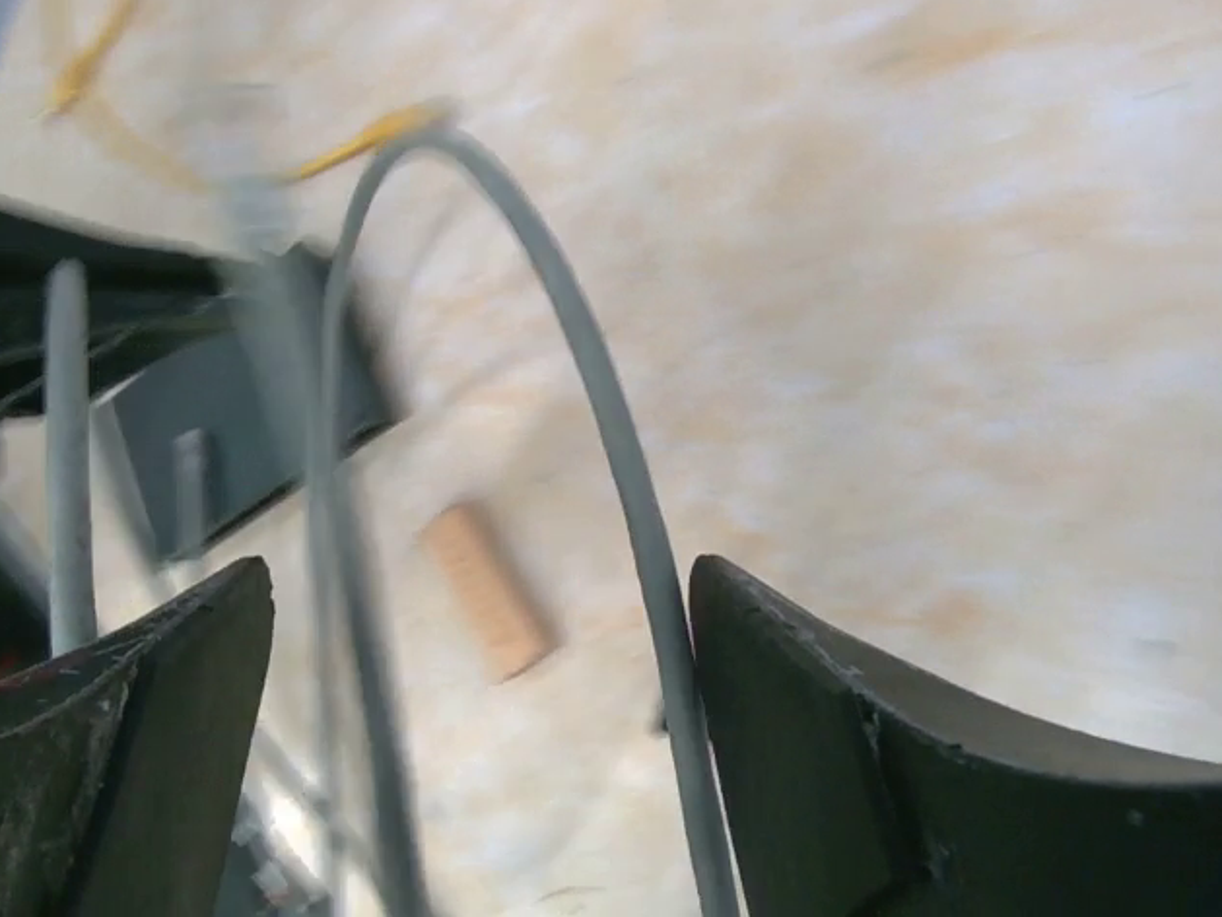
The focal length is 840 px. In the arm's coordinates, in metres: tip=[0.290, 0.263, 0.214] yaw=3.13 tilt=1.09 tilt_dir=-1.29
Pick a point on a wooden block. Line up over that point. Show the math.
Wooden block: at (459, 543)
Going straight down, the gripper lands at: (743, 575)
Error right in the picture ~ -0.117 m
Error up in the picture ~ 0.015 m
Picture right, in the arm's axes = (cos(yaw), sin(yaw)) = (cos(3.13), sin(3.13)) = (-1.000, 0.012)
Picture up, in the arm's axes = (-sin(yaw), cos(yaw)) = (-0.012, -1.000)
Move = error right * picture right + error up * picture up = -0.117 * (-1.000, 0.012) + 0.015 * (-0.012, -1.000) = (0.117, -0.016) m
Goal = tip + move = (0.290, 0.263) + (0.117, -0.016) = (0.407, 0.247) m
Distance to move = sqrt(0.117**2 + (-0.016)**2) = 0.118 m
Lined up before the move (within 0.02 m)? 0.118 >= 0.02, so no
